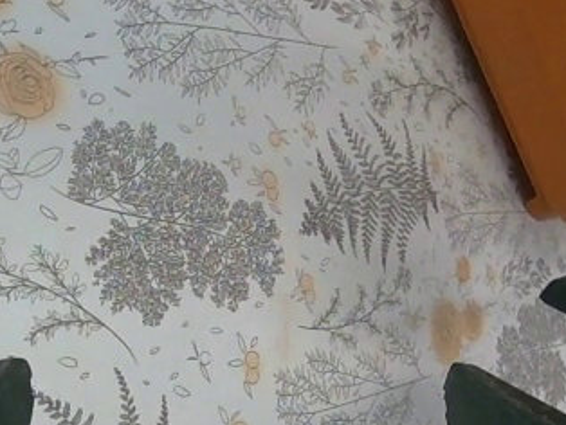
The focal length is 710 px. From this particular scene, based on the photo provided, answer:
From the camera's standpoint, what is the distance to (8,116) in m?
0.27

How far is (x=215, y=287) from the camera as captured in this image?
0.34m

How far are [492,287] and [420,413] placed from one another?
5.72 inches

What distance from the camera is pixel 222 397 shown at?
328 millimetres

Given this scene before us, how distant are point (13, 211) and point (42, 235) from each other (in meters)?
0.01

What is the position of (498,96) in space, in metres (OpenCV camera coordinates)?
(0.167, -0.089, 0.574)

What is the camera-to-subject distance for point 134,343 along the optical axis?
295 mm

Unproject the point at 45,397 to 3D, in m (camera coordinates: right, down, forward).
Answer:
(-0.091, 0.070, 0.260)

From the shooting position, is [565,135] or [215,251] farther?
[565,135]

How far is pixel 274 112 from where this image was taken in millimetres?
392

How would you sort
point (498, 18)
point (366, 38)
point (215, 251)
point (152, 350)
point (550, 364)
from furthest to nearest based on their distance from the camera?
point (550, 364), point (498, 18), point (366, 38), point (215, 251), point (152, 350)

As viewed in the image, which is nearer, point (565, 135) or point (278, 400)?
point (278, 400)

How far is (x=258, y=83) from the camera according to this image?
38.7 centimetres

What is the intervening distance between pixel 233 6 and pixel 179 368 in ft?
0.63

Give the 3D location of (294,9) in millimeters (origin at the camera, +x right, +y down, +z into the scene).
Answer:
(6, -115, 421)

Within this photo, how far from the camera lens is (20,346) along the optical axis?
0.840 ft

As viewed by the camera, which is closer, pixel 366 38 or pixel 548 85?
pixel 366 38

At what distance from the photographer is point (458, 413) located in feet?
0.46

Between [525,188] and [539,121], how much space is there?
0.09m

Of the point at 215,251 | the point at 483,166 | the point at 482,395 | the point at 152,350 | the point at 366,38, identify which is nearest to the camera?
the point at 482,395

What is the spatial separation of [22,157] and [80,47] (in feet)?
0.19

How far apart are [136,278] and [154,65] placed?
0.10 m

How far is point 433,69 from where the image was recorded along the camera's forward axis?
53.9cm
